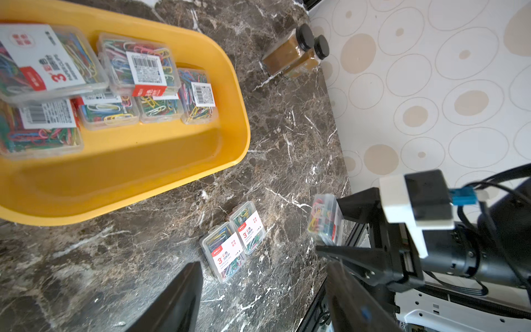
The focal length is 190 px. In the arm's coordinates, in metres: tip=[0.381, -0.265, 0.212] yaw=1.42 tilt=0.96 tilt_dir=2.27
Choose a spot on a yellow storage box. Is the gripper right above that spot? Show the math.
Yellow storage box: at (143, 173)
Where the gripper would land: (156, 232)
Offset right in the image ≈ -0.023 m
Offset up in the image ≈ 0.068 m
Image right, in the arm's axes = (cos(yaw), sin(yaw)) = (cos(1.42), sin(1.42)) = (0.150, 0.989)
Image up, in the arm's axes = (-sin(yaw), cos(yaw)) = (-0.989, 0.150)
Move = offset right * image right + offset up * image up = -0.023 * (0.150, 0.989) + 0.068 * (-0.989, 0.150) = (-0.071, -0.013) m
Target = tip + move = (0.381, -0.265) + (-0.071, -0.013) = (0.310, -0.278) m
Length of the move = sqrt((-0.071)^2 + (-0.013)^2) = 0.072 m
Lined up (within 0.02 m)? 0.072 >= 0.02, so no
